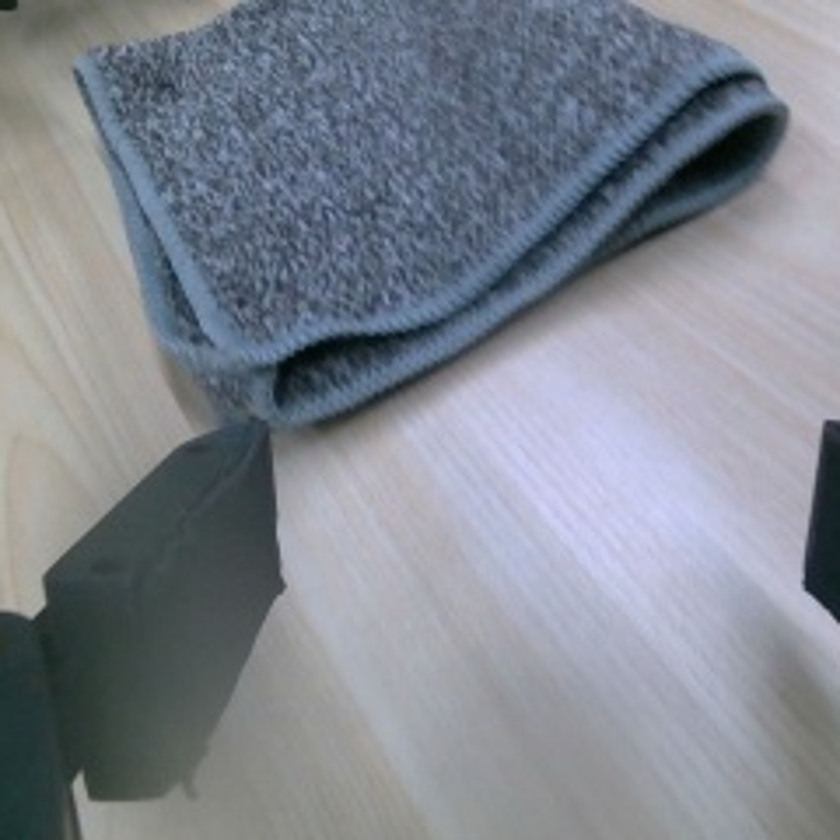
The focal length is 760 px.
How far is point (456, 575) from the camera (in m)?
0.135
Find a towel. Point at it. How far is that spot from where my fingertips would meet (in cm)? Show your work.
Where the fingertips would meet: at (538, 463), depth ≈ 11.2 cm
Towel: at (390, 159), depth ≈ 17.5 cm
Forward = object depth - fingertip depth = 17.5 - 11.2 = 6.3 cm
Right of the fingertips ≈ -2.9 cm
Down from the fingertips ≈ -6.7 cm
Distance = √(forward² + right² + down²) = √(6.3² + (-2.9)² + (-6.7)²) = 9.6 cm
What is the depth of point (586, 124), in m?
0.159
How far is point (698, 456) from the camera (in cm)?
13.9
